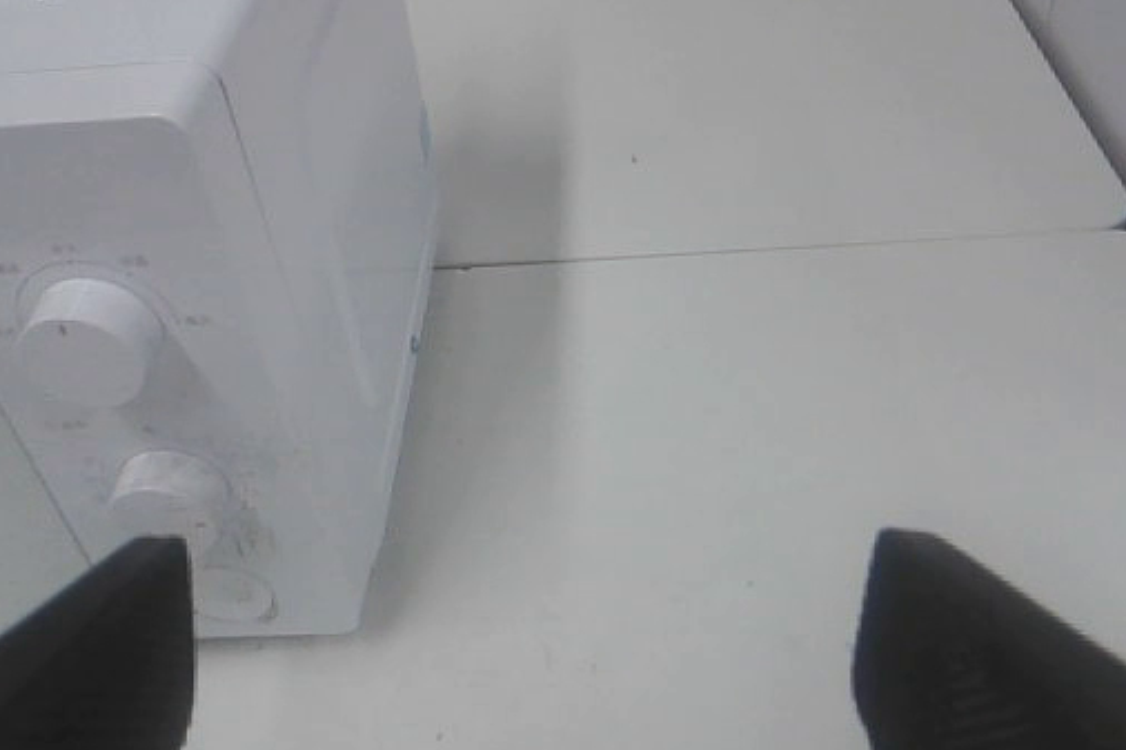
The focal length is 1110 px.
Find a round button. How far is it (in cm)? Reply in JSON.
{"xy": [87, 346], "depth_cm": 31.9}
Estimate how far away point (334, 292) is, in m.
0.418
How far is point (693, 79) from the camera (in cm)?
76.1
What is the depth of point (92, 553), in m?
0.412
